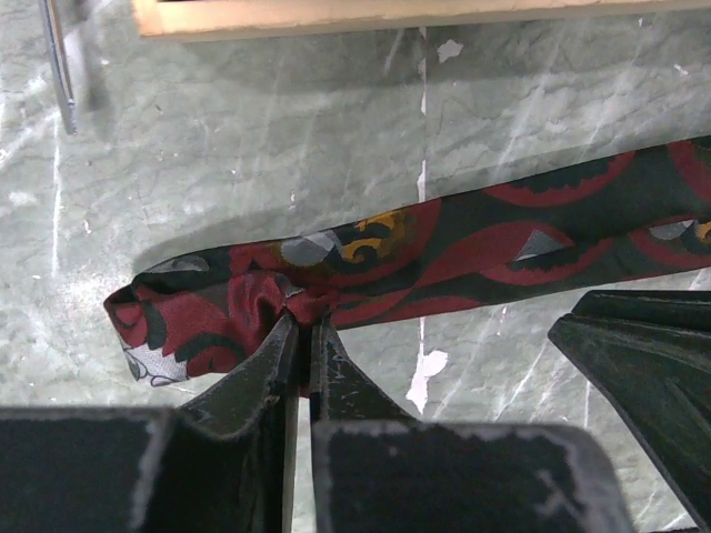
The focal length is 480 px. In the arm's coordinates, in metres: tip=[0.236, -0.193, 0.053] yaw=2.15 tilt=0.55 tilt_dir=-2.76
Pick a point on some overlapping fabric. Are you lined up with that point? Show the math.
Overlapping fabric: at (681, 205)
Where the gripper would land: (304, 297)
Gap right in the image ~ 0.142 m
Gap up in the image ~ 0.030 m
Image right, in the arm's axes = (cos(yaw), sin(yaw)) = (cos(2.15), sin(2.15)) = (-0.547, 0.837)
Image up, in the arm's axes = (-sin(yaw), cos(yaw)) = (-0.837, -0.547)
Move = gap right * image right + gap up * image up = 0.142 * (-0.547, 0.837) + 0.030 * (-0.837, -0.547) = (-0.103, 0.102) m
Goal = tip + move = (0.236, -0.193) + (-0.103, 0.102) = (0.133, -0.091) m
Distance to move = sqrt((-0.103)**2 + 0.102**2) = 0.145 m
Lined up (within 0.02 m)? 0.145 >= 0.02, so no
